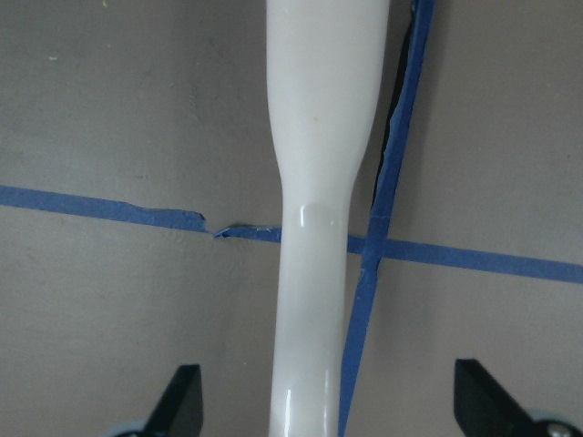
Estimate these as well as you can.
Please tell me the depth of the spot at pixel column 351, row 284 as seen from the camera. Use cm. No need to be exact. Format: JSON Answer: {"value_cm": 21}
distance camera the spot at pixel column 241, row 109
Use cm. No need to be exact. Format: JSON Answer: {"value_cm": 19}
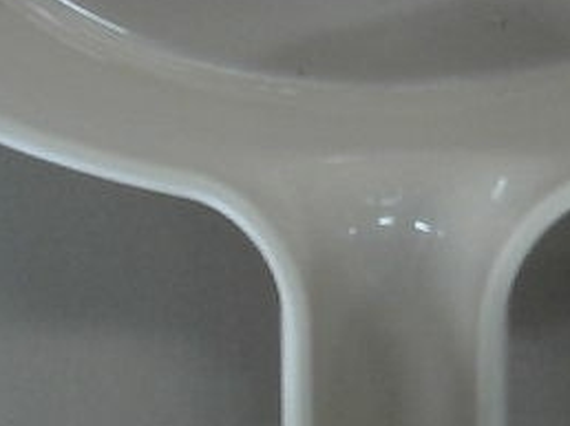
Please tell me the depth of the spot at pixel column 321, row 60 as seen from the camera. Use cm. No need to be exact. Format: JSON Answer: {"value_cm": 20}
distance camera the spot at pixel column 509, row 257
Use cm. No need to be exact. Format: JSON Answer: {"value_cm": 15}
